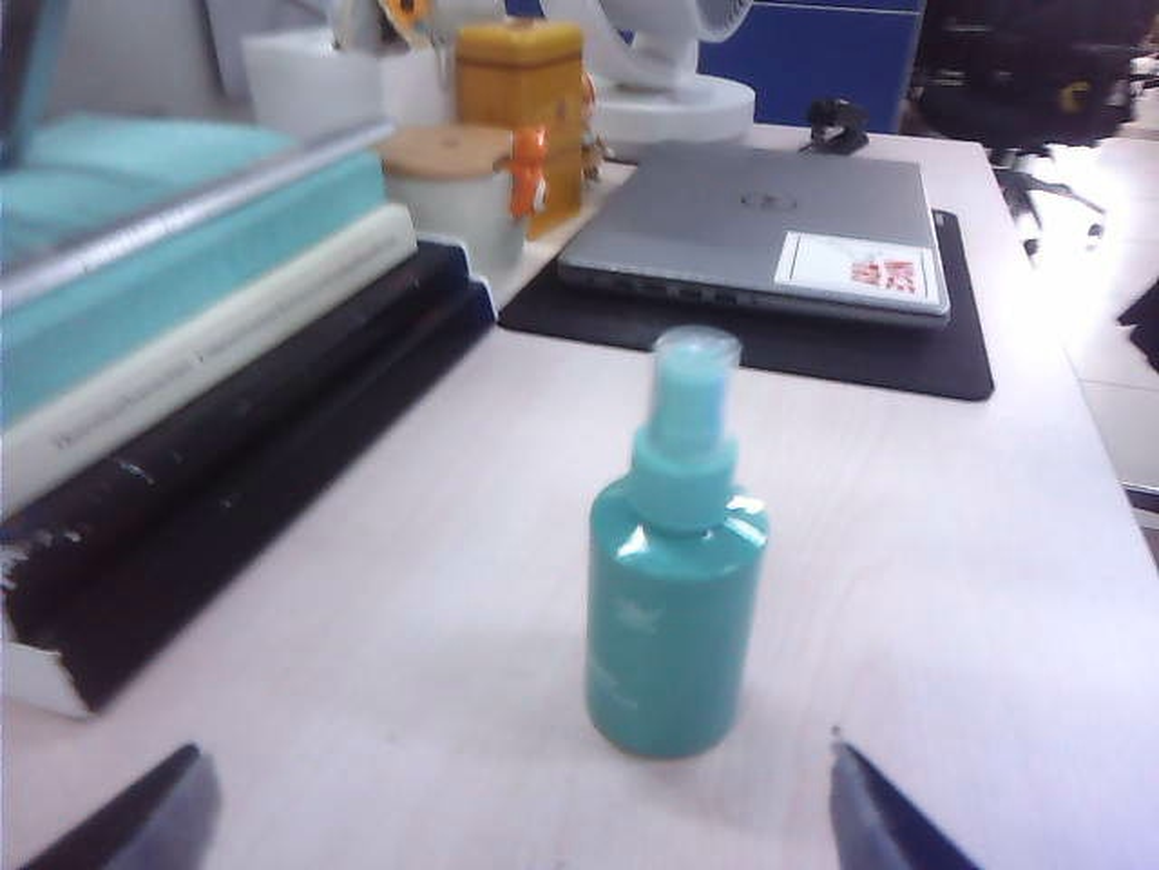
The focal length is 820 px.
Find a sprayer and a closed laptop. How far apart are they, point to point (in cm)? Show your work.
Sprayer: at (674, 600), depth ≈ 20.1 cm
Closed laptop: at (761, 238), depth ≈ 53.4 cm
Difference in the image plane ≈ 19.1 cm
Depth difference = 53.4 − 20.1 = 33.3 cm
Total distance = √(difference in the image plane² + depth difference²) = √(19.1² + 33.3²) = 38.4 cm
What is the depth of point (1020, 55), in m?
2.239
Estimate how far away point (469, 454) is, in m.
0.363
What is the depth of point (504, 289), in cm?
51.5
